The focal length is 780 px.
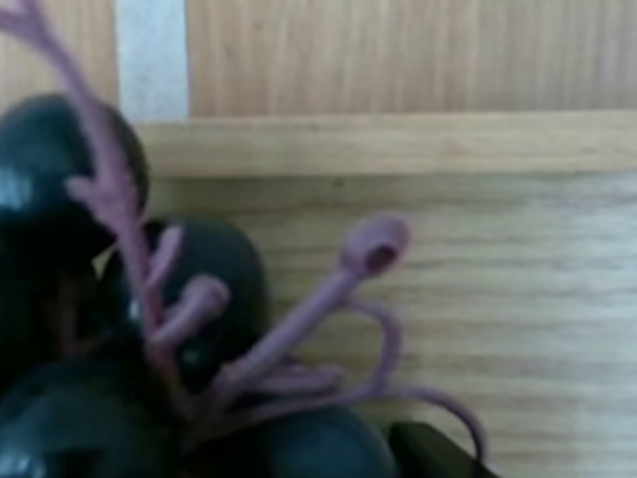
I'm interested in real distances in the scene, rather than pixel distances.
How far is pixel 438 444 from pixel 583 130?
0.045 meters

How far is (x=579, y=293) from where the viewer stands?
0.397 ft

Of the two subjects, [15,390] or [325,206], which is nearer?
[15,390]

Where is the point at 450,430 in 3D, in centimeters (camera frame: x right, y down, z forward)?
(2.1, 3.0, 12.4)

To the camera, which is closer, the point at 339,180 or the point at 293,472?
the point at 293,472

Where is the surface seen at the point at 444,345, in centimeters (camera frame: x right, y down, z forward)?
(1.9, 1.7, 12.3)

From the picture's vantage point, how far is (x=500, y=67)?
12.6cm

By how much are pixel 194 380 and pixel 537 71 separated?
0.074 metres

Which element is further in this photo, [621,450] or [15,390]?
[621,450]

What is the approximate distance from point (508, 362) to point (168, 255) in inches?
2.34

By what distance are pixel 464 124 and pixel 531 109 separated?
2.7cm

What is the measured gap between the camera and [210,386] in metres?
0.092

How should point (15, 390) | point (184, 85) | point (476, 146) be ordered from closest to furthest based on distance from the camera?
point (15, 390) → point (476, 146) → point (184, 85)

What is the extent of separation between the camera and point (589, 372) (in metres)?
0.122

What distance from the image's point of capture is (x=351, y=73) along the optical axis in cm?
12.8

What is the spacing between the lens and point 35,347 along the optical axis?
0.088 meters

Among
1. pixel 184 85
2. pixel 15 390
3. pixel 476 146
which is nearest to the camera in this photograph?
pixel 15 390

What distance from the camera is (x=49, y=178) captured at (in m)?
0.084

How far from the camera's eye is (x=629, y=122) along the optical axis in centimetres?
10.4

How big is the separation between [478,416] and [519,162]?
0.042m

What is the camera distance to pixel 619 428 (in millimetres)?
123

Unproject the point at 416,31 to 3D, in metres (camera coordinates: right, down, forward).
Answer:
(0.015, -0.033, 0.126)
